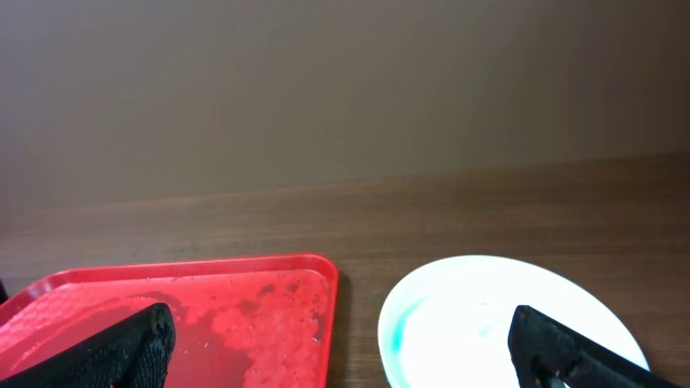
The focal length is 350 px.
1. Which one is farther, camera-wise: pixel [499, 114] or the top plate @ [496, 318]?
pixel [499, 114]
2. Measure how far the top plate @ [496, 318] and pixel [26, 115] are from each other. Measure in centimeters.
82.3 cm
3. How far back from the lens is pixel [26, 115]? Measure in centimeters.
63.3 cm
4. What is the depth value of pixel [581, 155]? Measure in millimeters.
576 mm
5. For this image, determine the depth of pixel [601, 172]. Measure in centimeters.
53.5 cm
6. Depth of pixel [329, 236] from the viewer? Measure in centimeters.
47.7 cm
